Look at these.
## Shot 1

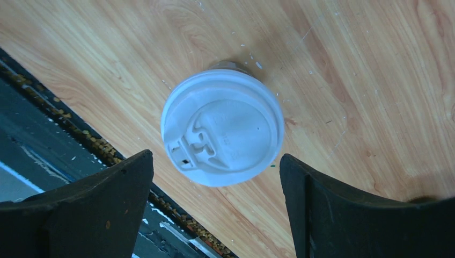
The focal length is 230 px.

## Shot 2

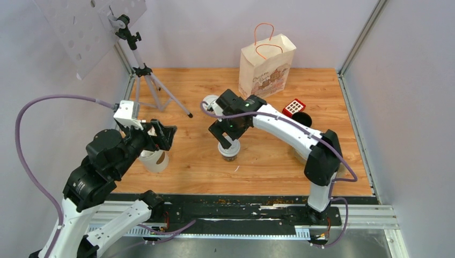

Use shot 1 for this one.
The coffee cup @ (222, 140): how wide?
Roughly 0.086 m.
